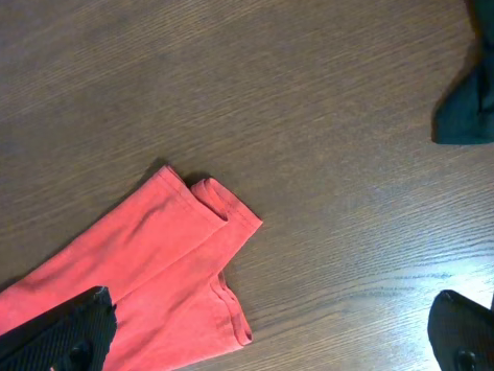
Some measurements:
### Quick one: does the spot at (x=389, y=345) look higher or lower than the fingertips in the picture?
Lower.

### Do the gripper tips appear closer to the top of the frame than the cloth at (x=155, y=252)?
No.

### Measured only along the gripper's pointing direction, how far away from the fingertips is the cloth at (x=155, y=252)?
18.3 cm.

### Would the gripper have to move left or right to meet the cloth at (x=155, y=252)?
Left.

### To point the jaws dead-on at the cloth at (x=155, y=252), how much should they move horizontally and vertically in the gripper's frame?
10.8 cm left, then 11.7 cm down.

